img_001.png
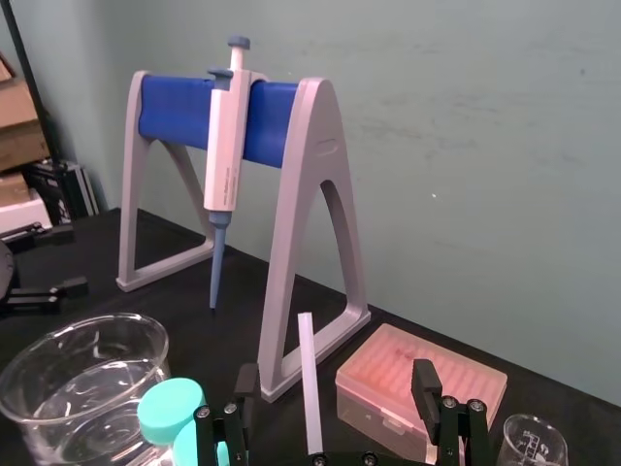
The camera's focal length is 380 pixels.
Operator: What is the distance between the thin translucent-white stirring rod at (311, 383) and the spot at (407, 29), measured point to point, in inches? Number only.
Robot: 23.4
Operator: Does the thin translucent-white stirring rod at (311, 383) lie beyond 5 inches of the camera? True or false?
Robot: true
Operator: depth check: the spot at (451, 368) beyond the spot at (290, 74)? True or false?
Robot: false
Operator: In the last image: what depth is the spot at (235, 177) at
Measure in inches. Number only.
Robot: 13.4
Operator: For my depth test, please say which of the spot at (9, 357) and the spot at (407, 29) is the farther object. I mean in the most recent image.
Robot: spot at (407, 29)
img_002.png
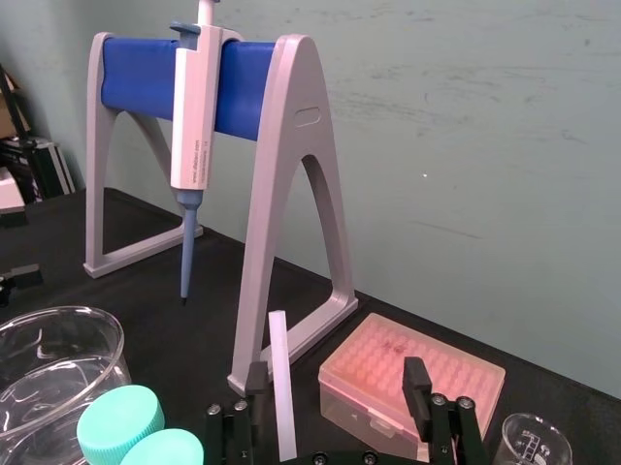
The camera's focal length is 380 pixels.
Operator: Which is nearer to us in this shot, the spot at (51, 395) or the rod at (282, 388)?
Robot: rod at (282, 388)
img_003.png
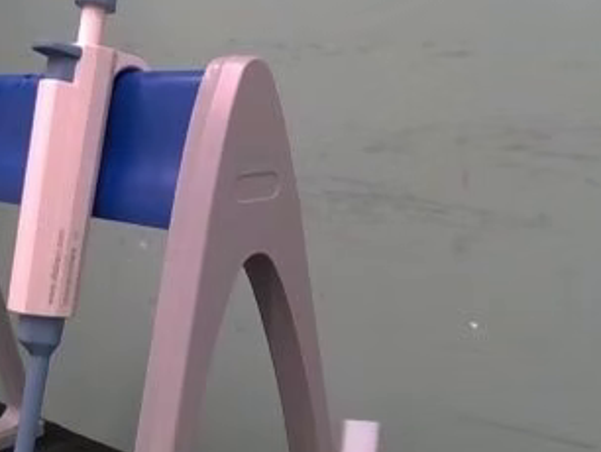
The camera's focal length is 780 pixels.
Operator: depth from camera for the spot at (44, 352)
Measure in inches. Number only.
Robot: 13.1
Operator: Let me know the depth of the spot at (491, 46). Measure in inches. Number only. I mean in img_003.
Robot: 25.4
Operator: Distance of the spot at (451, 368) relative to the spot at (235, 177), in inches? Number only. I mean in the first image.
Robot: 9.8
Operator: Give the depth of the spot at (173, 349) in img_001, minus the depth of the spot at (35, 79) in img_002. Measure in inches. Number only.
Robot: -37.6
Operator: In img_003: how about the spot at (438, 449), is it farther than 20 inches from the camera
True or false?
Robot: true
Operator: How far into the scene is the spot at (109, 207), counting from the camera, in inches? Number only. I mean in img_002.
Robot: 26.4
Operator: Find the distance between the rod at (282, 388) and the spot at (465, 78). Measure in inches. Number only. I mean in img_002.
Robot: 21.2
